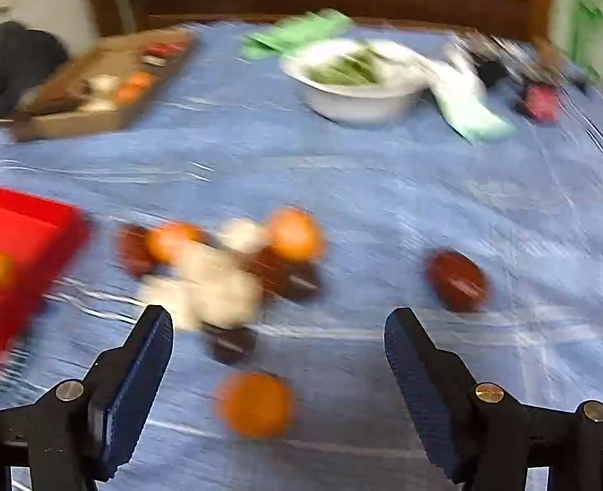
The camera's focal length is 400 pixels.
How far away does the blue cloth at (411,184) sit from the point where this was shot? [inches] A rough figure will do. Just the number.
Answer:
12
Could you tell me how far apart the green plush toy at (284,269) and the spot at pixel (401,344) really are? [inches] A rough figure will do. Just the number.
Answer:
Not in frame
